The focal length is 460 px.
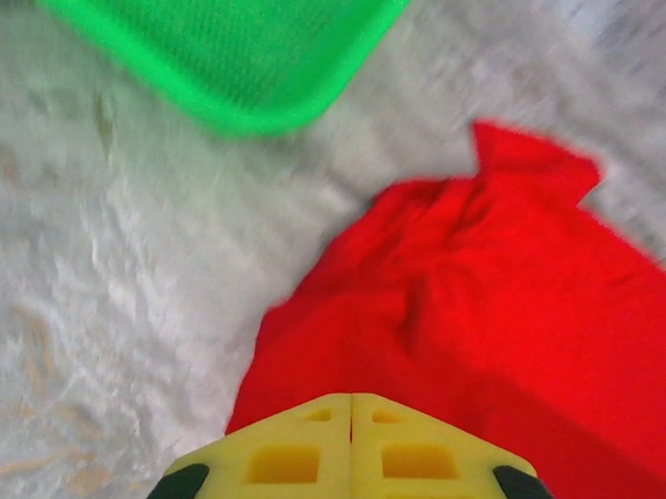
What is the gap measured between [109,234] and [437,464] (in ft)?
0.99

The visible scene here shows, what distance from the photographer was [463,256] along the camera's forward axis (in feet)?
1.30

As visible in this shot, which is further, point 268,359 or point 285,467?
point 268,359

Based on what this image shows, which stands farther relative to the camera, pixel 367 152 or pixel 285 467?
pixel 367 152

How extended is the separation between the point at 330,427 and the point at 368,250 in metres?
0.29

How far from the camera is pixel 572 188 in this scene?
18.38 inches

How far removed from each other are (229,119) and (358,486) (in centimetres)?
24.8

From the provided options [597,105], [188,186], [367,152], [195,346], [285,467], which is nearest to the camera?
[285,467]

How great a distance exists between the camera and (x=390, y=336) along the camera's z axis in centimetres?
34.7

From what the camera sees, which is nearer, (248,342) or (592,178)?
(248,342)

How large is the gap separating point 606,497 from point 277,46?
50.0cm

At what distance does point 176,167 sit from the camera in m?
0.34

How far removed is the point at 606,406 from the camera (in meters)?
0.43

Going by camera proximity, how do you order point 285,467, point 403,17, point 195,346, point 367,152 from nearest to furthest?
1. point 285,467
2. point 195,346
3. point 367,152
4. point 403,17

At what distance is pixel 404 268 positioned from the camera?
0.37m

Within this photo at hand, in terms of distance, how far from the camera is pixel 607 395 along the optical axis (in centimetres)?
43.5

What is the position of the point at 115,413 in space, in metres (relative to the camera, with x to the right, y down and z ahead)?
(-0.141, 0.106, 0.295)

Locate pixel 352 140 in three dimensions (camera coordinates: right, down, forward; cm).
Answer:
(1.8, -9.7, 40.4)

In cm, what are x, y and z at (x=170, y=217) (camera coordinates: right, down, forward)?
(-11.8, -2.4, 33.3)

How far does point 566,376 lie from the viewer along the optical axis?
42.0 cm

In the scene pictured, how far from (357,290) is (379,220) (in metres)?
0.07

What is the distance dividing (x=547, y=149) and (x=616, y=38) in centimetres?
21.8

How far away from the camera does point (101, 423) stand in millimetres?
291
